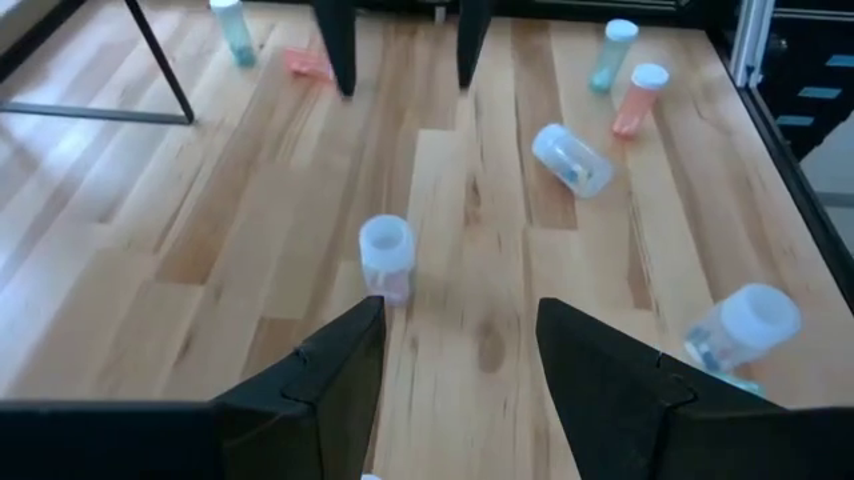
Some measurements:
Operator: If you moved straight from the lens to each object at the same pace, which trip, to the white cap at pixel (761, 314) or the pink bottle at pixel (650, 78), would be slower?
Robot: the pink bottle
Operator: Where, right or left, would the pink bottle at pixel (650, 78) be in a top-bottom flipped copy of the picture?
Robot: right
Operator: Would a stick that only spans the distance from the camera to the white cap at pixel (761, 314) be long enough to touch the pink bottle at pixel (650, 78) from the camera?
Robot: no
Operator: If the robot kept only the left half of the image, would the white cap at pixel (761, 314) still be visible?
Robot: no
Operator: Which way should the pink bottle at pixel (650, 78) be pushed to move it toward the nearest side edge of the photo, left or right?
Robot: right
